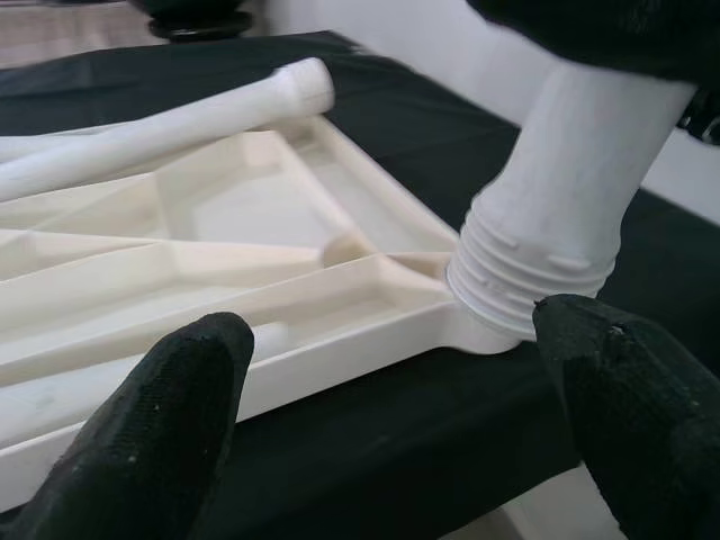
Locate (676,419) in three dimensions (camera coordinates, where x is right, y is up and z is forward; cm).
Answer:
(4.2, -2.0, 6.0)

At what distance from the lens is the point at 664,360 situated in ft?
0.223

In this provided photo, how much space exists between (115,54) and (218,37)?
0.189 metres

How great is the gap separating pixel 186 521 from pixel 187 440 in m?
0.012

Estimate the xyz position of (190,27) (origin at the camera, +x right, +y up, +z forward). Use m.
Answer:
(-0.326, 0.456, 0.856)

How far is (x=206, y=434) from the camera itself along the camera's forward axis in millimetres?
74

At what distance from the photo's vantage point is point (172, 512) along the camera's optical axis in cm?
6.5

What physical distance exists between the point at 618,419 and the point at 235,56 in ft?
2.910

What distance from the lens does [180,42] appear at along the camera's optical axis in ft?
2.815

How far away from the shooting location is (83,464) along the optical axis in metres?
0.058

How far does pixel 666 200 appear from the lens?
422mm

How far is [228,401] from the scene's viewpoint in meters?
0.084

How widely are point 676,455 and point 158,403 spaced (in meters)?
0.071

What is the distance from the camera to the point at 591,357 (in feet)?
0.258

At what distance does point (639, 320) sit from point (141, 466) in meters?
0.080

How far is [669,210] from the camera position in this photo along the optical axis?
409mm

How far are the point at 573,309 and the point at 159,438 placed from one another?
0.247 feet

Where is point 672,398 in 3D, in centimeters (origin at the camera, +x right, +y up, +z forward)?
(4.2, -1.8, 6.2)
